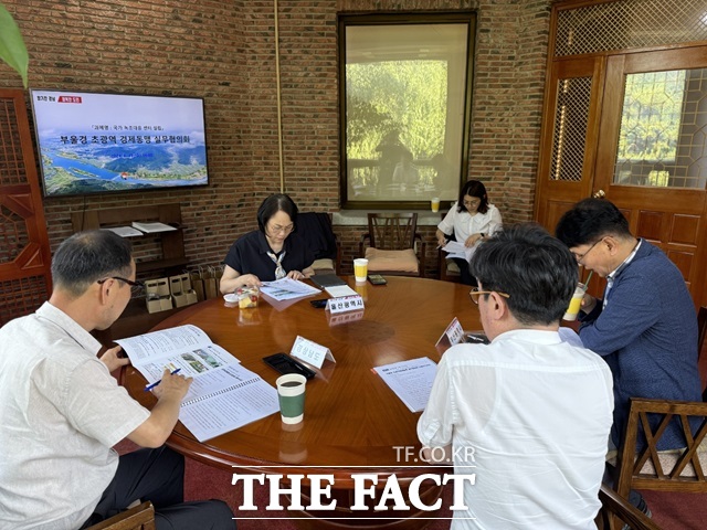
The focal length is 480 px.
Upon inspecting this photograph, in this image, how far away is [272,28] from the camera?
460cm

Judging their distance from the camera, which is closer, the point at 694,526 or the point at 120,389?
the point at 120,389

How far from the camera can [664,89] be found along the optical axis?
3863mm

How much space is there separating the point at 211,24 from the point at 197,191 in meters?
1.54

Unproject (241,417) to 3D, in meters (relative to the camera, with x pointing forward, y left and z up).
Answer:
(1.31, 0.31, -0.42)

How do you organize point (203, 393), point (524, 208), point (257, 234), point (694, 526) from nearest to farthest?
point (203, 393), point (694, 526), point (257, 234), point (524, 208)

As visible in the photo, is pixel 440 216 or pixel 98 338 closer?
pixel 98 338

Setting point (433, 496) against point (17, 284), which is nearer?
point (433, 496)

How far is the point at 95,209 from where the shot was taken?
13.3 ft

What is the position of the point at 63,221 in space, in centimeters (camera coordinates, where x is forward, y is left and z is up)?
(395, 239, 36)

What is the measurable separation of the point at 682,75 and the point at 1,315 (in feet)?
18.3

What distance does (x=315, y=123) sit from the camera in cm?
483

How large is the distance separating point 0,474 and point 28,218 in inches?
120

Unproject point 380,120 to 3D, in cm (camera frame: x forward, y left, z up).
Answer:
(498, -28, 150)

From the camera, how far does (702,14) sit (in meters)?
3.59

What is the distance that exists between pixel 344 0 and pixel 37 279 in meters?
3.64

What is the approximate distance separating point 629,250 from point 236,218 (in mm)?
3985

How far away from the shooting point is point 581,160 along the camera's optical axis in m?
4.37

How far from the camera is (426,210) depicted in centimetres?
514

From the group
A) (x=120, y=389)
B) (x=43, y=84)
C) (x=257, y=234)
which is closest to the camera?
(x=120, y=389)

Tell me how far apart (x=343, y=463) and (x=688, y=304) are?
1.24m

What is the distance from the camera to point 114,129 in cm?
391

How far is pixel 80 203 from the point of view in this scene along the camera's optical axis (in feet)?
13.2
